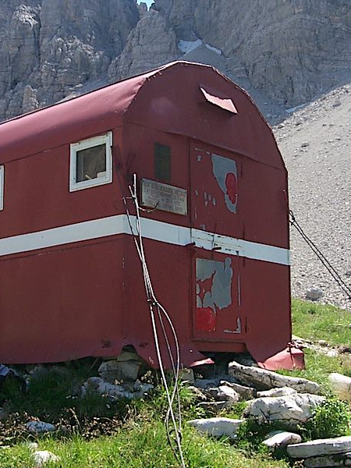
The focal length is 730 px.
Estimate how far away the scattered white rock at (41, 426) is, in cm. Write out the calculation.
Edge pixels: (26, 427), (56, 427)
Actual span: about 34.0 cm
Span in the image = 56 - 26 = 30 px
Distance = focal length * actual span / span in the image = 730 * 34.0 / 30 = 827.3 cm
